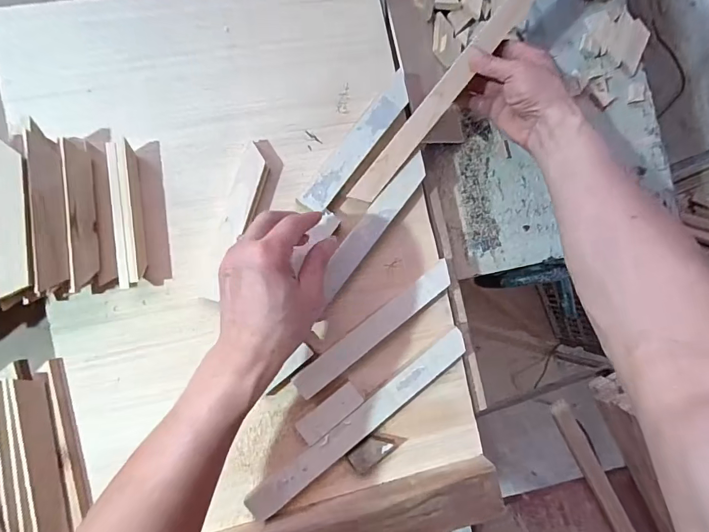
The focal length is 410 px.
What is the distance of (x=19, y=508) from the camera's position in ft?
1.25

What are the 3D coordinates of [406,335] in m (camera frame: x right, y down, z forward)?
(0.060, 0.080, 0.467)

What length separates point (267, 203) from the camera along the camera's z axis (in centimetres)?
46.0

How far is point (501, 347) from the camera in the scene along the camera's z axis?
1.46m

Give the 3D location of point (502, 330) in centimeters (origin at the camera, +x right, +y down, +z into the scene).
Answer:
(53.4, 23.2, 145.9)

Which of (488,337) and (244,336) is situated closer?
(244,336)

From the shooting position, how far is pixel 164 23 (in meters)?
0.47

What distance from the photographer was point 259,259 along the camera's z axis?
31.2 centimetres

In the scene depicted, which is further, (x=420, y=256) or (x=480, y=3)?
(x=480, y=3)

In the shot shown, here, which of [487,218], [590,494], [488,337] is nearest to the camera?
[487,218]

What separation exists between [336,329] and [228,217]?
17.0 centimetres

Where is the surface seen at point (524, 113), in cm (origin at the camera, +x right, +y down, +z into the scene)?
(18.5, -16.6, 44.1)

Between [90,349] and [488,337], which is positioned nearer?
[90,349]

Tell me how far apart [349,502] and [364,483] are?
0.03 m

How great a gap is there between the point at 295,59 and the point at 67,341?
1.314 ft

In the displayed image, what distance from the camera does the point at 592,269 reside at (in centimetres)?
34.8

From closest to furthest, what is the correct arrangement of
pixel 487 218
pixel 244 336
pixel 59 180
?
1. pixel 244 336
2. pixel 59 180
3. pixel 487 218

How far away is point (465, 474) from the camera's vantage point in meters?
0.44

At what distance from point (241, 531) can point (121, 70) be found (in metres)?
0.52

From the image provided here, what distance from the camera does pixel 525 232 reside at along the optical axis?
546 millimetres

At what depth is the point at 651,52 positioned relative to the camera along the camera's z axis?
1.93 m

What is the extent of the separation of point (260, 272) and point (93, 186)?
9.45 inches

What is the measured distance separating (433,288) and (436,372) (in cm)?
9.3
